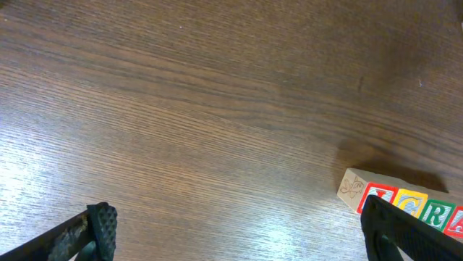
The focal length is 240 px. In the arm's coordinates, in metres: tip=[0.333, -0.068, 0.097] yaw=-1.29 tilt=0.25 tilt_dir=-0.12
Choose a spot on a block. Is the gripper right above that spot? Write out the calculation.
Block: at (438, 209)
Going straight down, the gripper lands at: (218, 142)
Error right in the image ≈ 0.192 m
Error up in the image ≈ -0.056 m
Image right, in the arm's axes = (cos(yaw), sin(yaw)) = (cos(-1.29), sin(-1.29)) = (0.277, -0.961)
Image up, in the arm's axes = (-sin(yaw), cos(yaw)) = (0.961, 0.277)
Move = error right × image right + error up × image up = 0.192 × (0.277, -0.961) + (-0.056) × (0.961, 0.277) = (-0.001, -0.200) m
Goal = tip + move = (0.333, -0.068) + (-0.001, -0.200) = (0.332, -0.268) m
Distance to move = √((-0.001)² + (-0.200)²) = 0.200 m
Lined up (within 0.02 m)? 0.200 ≥ 0.02, so no
